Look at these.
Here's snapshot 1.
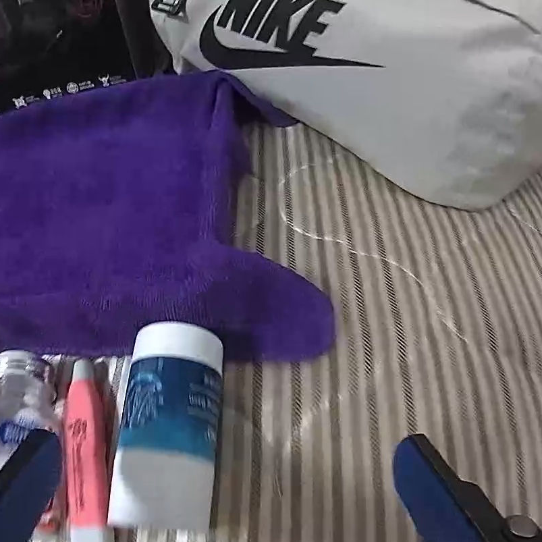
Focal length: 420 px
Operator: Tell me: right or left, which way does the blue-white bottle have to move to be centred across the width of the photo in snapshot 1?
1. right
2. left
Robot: 1
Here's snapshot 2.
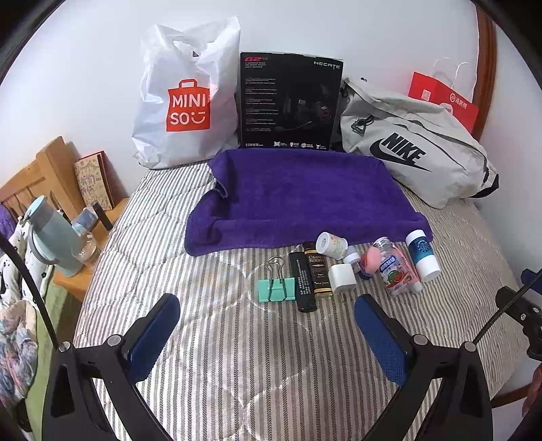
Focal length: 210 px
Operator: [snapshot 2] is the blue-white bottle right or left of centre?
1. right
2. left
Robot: 1
